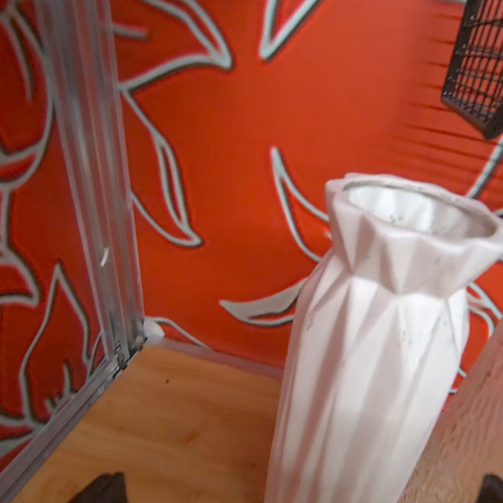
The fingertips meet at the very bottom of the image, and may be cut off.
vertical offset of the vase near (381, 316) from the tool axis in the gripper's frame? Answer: It's 2.2 cm up.
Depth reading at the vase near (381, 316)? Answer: That's 13.1 cm.
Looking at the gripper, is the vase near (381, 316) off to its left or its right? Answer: Pretty sure it's right.
